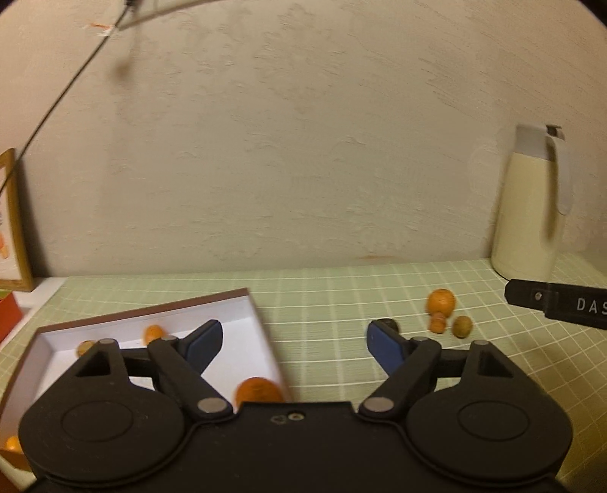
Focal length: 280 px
From the lens, the surface at x=199, y=200 is about 45.2 centimeters away.
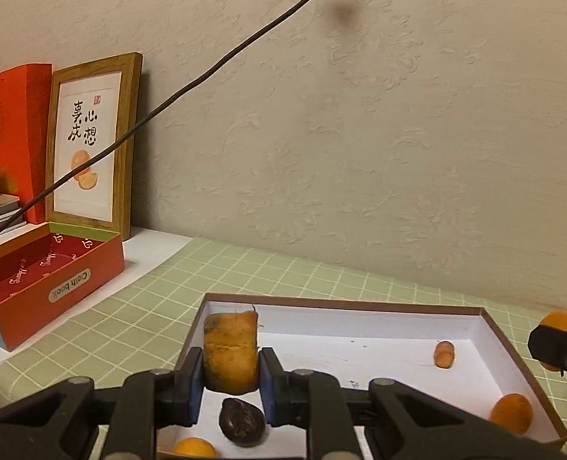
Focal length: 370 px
From the lens, the surface at x=335, y=205 is about 57.7 centimeters away.
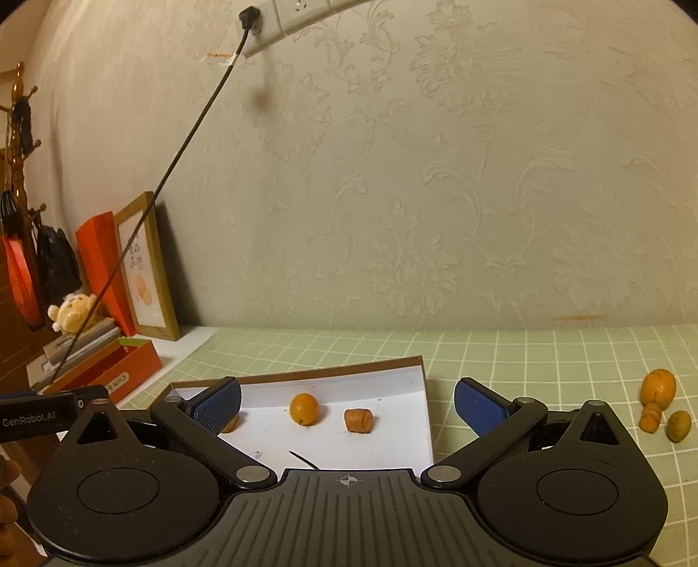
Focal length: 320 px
From the lens, the surface at x=350, y=223 is about 45.9 centimeters away.
